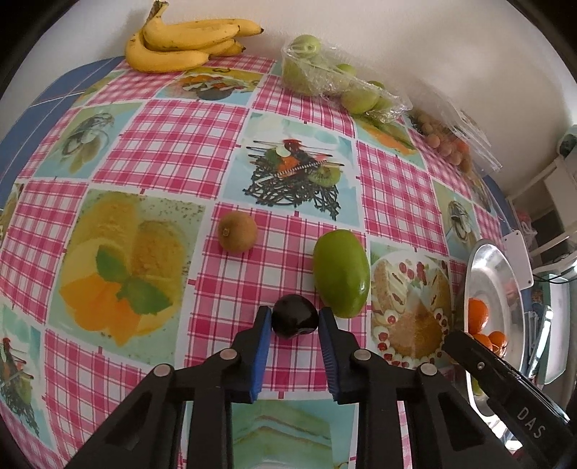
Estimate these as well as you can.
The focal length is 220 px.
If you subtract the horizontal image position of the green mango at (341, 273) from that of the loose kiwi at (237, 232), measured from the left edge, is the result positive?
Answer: No
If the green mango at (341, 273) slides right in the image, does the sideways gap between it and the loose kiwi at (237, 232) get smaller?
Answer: No
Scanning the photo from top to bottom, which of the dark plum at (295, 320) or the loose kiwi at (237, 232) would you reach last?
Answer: The dark plum
